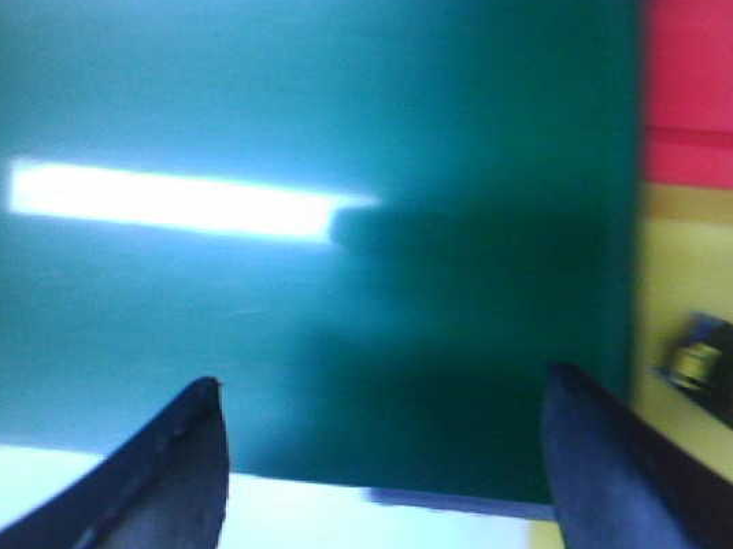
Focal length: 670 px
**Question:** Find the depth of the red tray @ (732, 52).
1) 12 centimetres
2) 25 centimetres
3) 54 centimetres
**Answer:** 2

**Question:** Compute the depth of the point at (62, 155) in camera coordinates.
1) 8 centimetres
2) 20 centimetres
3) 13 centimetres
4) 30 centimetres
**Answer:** 2

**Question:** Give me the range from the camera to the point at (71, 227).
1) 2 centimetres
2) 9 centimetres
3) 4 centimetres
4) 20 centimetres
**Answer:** 4

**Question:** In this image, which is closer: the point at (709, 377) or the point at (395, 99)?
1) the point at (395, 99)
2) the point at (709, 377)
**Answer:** 1

